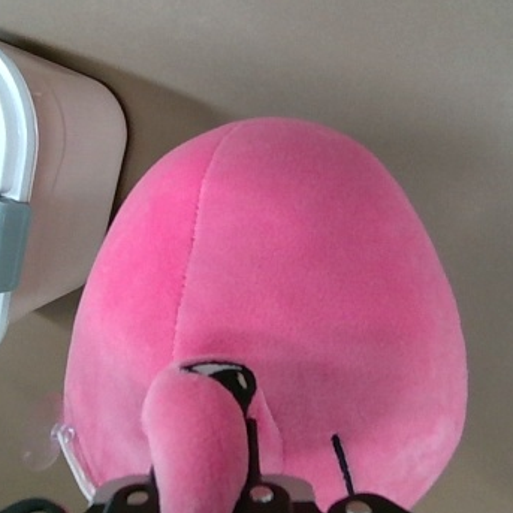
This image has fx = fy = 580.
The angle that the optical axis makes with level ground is 61 deg.
